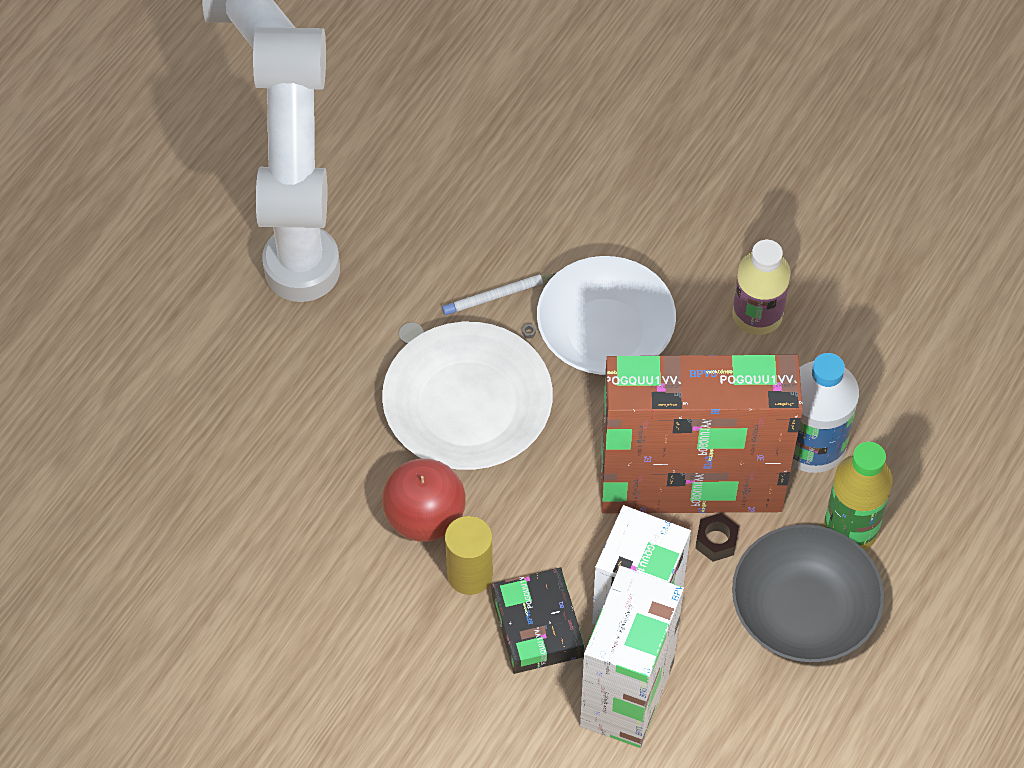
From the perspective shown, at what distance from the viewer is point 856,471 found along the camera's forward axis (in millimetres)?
2308

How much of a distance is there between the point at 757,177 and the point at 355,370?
0.48 meters

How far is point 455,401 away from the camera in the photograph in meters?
2.50

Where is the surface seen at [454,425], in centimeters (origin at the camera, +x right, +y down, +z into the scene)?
(-5.8, 4.2, 248.2)

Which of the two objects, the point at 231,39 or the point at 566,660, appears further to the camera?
the point at 231,39

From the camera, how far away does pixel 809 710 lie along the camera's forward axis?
7.651 ft

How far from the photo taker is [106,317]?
8.372ft

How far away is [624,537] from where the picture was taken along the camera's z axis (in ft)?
7.48

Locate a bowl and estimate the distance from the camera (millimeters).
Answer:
(605, 312), 2548 millimeters

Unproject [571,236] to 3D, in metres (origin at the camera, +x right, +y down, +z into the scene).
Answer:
(0.063, -0.156, 2.600)

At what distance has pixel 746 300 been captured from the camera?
98.12 inches

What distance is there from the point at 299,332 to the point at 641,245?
0.37 meters

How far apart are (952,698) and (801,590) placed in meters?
0.18

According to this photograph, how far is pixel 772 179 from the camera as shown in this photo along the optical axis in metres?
2.63

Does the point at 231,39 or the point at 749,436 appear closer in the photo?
the point at 749,436

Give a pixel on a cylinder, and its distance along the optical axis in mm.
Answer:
[469, 555], 2323 mm

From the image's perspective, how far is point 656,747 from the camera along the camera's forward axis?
2.31 metres

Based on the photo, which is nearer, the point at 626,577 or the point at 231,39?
the point at 626,577

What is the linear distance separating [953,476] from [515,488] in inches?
17.19
